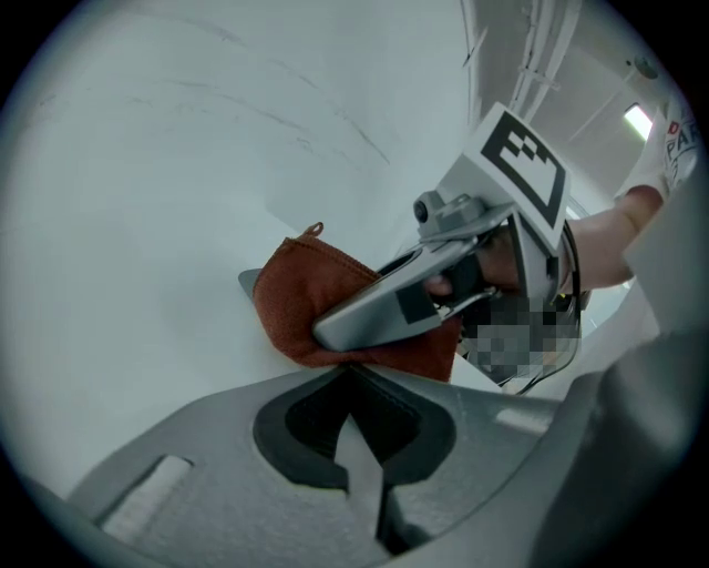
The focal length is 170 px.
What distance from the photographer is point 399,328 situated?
0.341 ft

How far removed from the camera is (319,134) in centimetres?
34.5

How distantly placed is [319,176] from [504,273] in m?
0.51

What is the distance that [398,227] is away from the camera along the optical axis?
1296mm

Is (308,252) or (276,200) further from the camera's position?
(276,200)

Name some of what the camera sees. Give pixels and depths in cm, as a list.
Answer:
- cloth (302, 303): 12.0 cm

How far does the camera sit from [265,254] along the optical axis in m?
0.23

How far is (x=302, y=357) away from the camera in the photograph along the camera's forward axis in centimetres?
11.9

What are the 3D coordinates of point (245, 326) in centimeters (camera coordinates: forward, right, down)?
(13.7, -10.1, 4.1)

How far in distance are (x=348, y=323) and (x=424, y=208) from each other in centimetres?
11.3

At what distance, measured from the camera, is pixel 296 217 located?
0.47m

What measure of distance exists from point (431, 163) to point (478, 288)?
54.95 inches

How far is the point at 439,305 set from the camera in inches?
4.18

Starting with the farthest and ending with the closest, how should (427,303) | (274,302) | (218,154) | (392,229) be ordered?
(392,229) > (218,154) > (274,302) > (427,303)

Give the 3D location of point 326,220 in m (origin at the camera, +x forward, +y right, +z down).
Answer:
(0.586, -0.101, -0.227)

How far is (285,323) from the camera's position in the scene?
118 mm

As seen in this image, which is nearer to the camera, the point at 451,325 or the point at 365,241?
the point at 451,325

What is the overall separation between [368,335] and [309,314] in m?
0.04
